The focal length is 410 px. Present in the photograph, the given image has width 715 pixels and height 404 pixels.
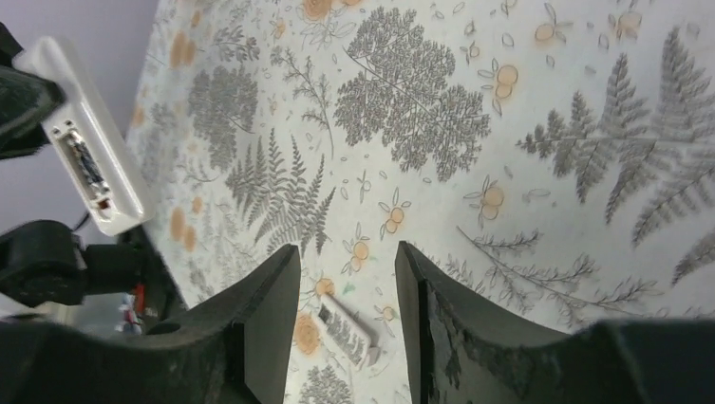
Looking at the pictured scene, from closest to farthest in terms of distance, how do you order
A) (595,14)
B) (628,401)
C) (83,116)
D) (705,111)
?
1. (628,401)
2. (705,111)
3. (595,14)
4. (83,116)

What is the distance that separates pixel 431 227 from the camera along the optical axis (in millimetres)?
227

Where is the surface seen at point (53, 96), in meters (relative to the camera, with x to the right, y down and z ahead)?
(-0.187, -0.065, 0.246)

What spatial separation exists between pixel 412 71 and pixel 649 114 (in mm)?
124

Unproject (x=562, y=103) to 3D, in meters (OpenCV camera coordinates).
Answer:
(0.091, -0.044, 0.183)

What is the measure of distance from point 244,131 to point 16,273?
0.923 feet

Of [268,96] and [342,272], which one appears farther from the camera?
[268,96]

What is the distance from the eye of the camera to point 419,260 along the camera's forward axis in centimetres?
12.2

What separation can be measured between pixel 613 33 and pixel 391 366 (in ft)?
0.655

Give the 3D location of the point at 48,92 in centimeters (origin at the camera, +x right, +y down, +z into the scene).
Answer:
(-18.9, -6.7, 24.5)

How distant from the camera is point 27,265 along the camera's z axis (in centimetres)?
41.0

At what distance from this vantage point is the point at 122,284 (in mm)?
493

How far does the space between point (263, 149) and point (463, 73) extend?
0.192m

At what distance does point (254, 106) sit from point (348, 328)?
0.699 feet

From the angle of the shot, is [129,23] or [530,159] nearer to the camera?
[530,159]

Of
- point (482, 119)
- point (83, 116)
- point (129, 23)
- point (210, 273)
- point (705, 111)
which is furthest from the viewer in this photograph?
point (129, 23)

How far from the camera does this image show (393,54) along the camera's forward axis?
255mm

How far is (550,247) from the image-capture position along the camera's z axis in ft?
0.600

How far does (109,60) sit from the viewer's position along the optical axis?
0.654m

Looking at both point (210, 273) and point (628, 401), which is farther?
point (210, 273)

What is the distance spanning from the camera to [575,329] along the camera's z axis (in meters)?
0.173

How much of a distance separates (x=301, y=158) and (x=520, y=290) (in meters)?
0.185

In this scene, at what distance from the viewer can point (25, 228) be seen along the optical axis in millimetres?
439
